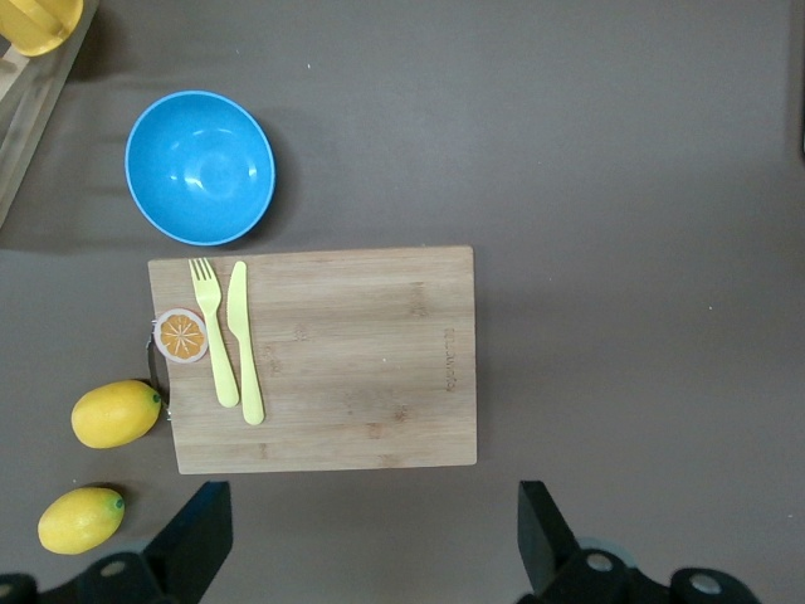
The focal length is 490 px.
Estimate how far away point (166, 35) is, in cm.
46.5
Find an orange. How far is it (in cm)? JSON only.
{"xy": [180, 332], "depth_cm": 49.9}
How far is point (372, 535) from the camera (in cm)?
56.0
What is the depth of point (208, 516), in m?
0.133
